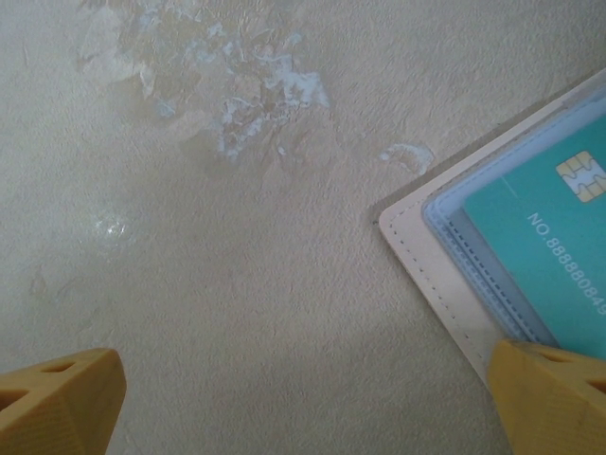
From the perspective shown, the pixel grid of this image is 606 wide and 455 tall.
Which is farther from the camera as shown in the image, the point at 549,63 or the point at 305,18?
the point at 305,18

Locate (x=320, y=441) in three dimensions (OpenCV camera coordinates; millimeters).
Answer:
(6, 63, 107)

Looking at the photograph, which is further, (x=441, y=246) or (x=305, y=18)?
(x=305, y=18)

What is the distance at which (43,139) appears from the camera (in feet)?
0.498

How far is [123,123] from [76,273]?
0.060 meters

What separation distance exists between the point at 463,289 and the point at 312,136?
0.065 metres

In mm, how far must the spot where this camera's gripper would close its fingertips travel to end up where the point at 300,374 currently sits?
20

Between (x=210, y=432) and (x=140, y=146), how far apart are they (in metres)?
0.103

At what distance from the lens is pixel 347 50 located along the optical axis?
0.121 meters

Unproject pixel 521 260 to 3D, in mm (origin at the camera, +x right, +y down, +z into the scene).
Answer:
(56, 9, 93)

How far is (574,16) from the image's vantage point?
104mm

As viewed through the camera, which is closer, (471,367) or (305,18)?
(471,367)

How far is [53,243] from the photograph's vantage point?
0.469 ft

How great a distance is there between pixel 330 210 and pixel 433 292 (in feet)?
0.125

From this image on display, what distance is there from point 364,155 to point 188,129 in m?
0.064

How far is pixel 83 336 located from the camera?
0.133 m

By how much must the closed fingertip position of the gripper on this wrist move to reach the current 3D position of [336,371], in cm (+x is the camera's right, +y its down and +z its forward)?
(1.0, 0.9, 1.5)

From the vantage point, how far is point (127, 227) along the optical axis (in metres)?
0.135

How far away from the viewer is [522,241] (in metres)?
0.093

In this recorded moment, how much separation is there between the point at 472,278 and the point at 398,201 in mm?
29

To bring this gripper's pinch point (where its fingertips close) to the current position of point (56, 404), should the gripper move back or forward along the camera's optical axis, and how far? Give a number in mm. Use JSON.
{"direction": "back", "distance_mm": 22}

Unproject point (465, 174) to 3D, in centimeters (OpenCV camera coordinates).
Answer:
(4.8, -1.4, 10.6)

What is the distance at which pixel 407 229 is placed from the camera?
0.353 feet

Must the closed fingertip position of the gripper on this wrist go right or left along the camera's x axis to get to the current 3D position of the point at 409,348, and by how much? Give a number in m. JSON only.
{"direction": "right", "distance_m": 0.030}

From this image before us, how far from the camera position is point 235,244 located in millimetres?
122
